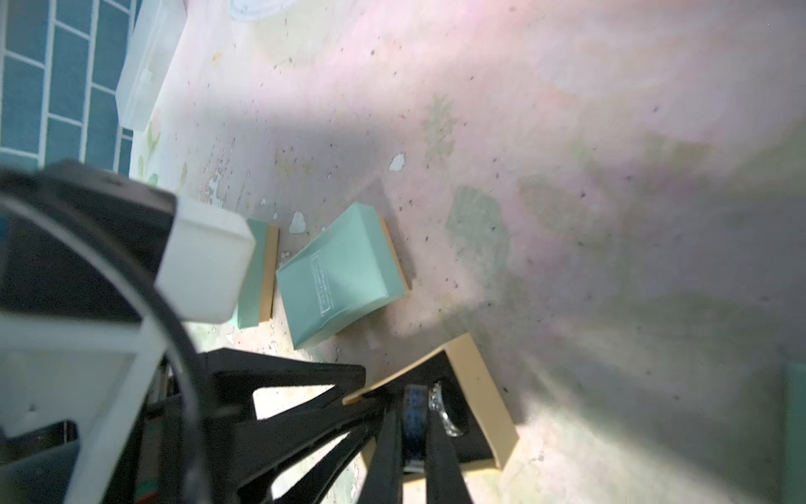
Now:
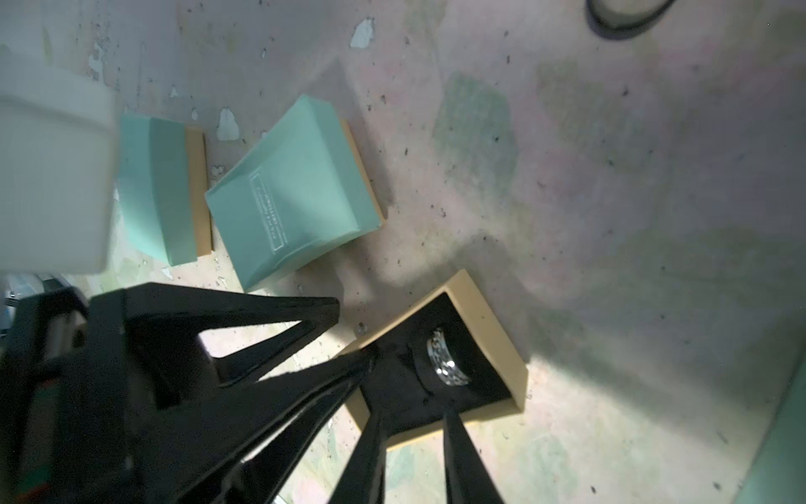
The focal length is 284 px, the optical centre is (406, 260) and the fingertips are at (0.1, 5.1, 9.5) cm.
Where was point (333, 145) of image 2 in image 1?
[372, 234]
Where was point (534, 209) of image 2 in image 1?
[527, 280]
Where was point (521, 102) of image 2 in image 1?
[509, 203]
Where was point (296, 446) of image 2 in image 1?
[320, 484]
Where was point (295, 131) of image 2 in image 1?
[346, 226]
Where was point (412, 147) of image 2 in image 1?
[431, 235]
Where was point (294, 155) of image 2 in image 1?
[344, 242]
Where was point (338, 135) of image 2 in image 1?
[377, 228]
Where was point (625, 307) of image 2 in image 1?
[614, 363]
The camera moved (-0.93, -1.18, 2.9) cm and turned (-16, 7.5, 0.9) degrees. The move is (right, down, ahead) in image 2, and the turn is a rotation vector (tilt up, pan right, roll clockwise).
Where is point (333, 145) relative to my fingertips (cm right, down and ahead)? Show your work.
Same point in image 1: (372, 234)
Lens distortion: small
With the camera's turn undone = (372, 234) rotated by (16, -7.5, -0.9) degrees = (328, 149)
Disparity in x = 328 - 333 = -5 px, too small to triangulate
Depth: about 11.0 cm
Right of the camera: about -2.8 cm
Down from the camera: about -4.2 cm
Offset = (right, down, depth) - fingertips = (-2.8, -4.2, 11.0) - (0.1, 5.1, 9.5) = (-2.9, -9.3, 1.5) cm
Is that point where the fingertips would close? no
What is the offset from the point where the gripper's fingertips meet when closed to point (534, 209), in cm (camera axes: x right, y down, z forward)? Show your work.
Same point in image 1: (527, 280)
Lens distortion: small
With the camera's turn undone = (527, 280) rotated by (16, -7.5, -0.9) degrees = (487, 199)
Disparity in x = 487 - 534 = -47 px
Pixels from centre = 487 - 406 = 81 px
Depth = (focal length * move right - pixels from centre * move ahead) / disparity = (284 * (-0.93) - 81 * 2.9) / (-47) = (-264.12 - 234.9) / (-47) = -499.02 / (-47) = 10.6 cm
Right of the camera = (x - centre x) * depth / focal length = (534 - 406) * 10.6 / 284 = 4.8 cm
Down from the camera = (y - centre y) * depth / focal length = (209 - 260) * 10.6 / 284 = -1.9 cm
Offset = (right, down, depth) - fingertips = (4.8, -1.9, 10.6) - (0.1, 5.1, 9.5) = (4.7, -7.0, 1.1) cm
Is that point where the fingertips would close? no
